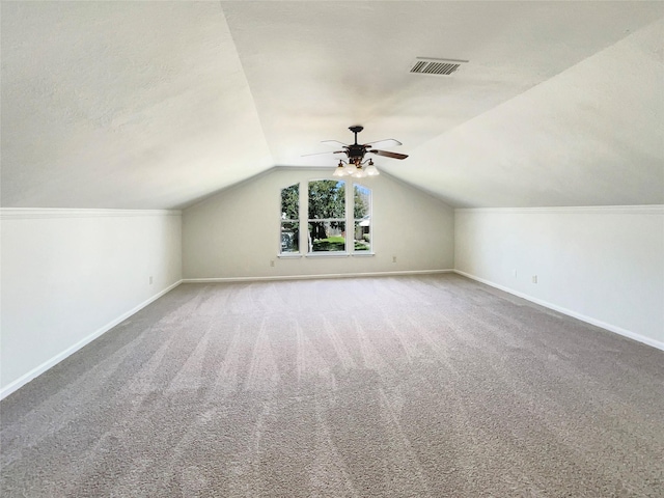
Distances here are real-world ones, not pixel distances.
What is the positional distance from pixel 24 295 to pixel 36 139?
5.01 feet

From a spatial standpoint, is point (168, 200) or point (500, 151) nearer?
point (500, 151)

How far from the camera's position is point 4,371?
2494mm

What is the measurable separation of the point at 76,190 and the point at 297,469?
281cm

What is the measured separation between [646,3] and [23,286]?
4287 mm

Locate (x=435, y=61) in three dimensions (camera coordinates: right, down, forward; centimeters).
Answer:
(67, -121, 218)

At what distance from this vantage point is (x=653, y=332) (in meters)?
3.42

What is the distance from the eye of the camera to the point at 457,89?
264 centimetres

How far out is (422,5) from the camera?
1604 millimetres

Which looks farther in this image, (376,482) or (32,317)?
(32,317)

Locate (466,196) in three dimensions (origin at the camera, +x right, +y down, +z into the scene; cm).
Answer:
(242, -94, 606)

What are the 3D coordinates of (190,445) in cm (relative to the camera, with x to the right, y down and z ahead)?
(-83, 115, 198)

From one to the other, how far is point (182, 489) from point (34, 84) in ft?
6.60

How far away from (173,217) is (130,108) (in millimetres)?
4448

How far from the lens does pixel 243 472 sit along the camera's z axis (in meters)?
1.78

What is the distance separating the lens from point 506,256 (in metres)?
5.79

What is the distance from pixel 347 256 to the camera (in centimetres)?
723

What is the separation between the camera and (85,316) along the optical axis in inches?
139

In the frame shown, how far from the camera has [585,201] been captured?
13.3ft

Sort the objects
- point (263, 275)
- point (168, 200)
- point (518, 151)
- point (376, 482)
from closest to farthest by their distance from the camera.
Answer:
point (376, 482), point (518, 151), point (168, 200), point (263, 275)

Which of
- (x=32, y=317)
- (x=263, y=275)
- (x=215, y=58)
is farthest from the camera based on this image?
(x=263, y=275)

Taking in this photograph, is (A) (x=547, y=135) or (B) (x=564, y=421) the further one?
(A) (x=547, y=135)

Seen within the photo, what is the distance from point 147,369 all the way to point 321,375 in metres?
1.52
